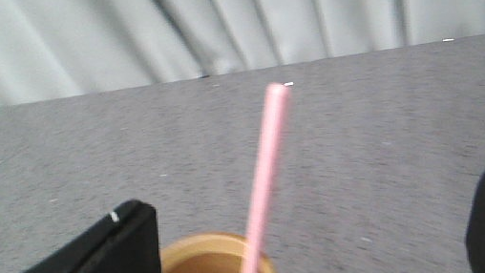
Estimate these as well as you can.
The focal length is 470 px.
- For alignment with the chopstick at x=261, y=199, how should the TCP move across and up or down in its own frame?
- 2.4 cm to the left / 6.1 cm down
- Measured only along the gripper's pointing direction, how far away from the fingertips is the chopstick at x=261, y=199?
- 11.1 cm
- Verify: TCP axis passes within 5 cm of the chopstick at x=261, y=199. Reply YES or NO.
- NO
